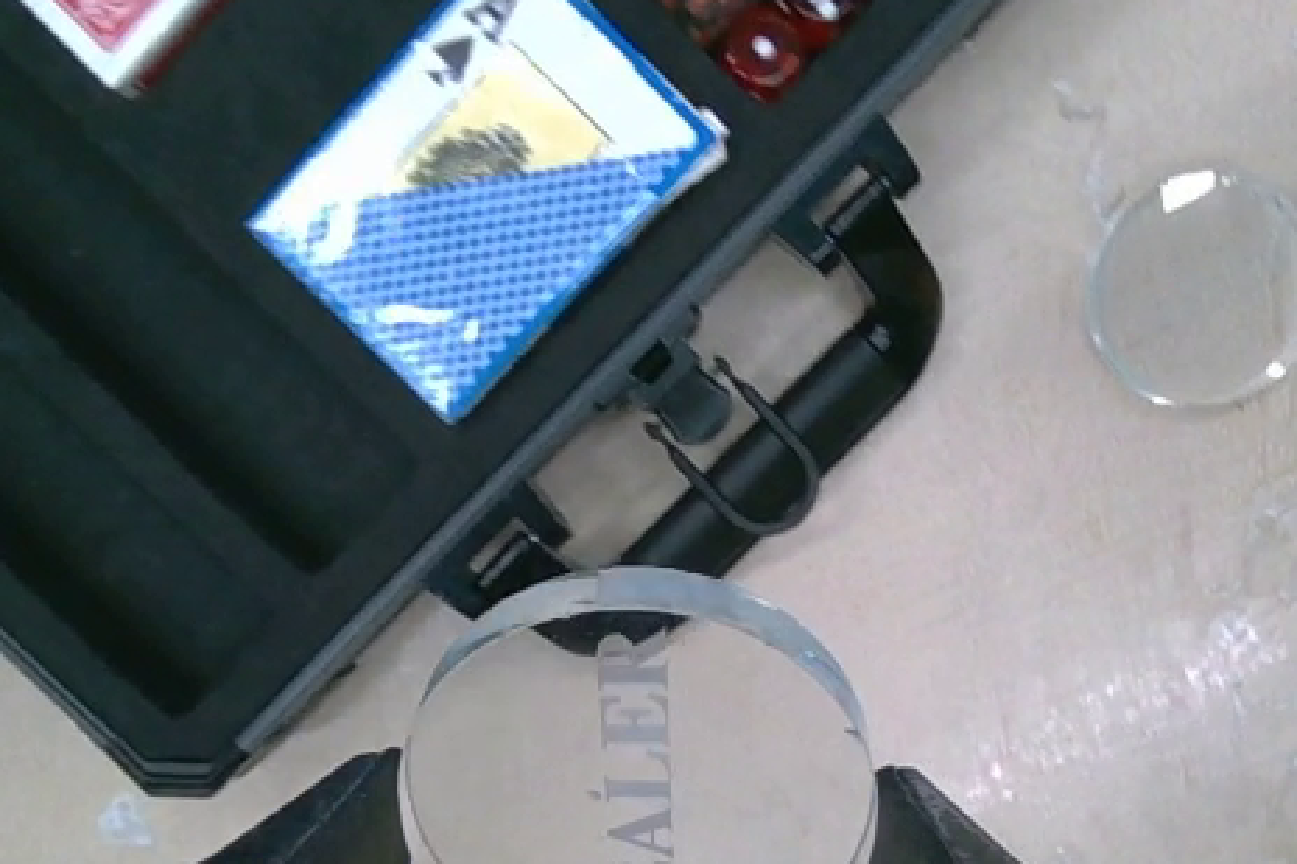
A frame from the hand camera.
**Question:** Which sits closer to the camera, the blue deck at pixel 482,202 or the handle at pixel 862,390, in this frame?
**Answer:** blue deck

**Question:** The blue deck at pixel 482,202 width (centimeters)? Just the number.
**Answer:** 9.0

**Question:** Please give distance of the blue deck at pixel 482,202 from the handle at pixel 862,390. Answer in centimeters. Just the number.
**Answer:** 11.0

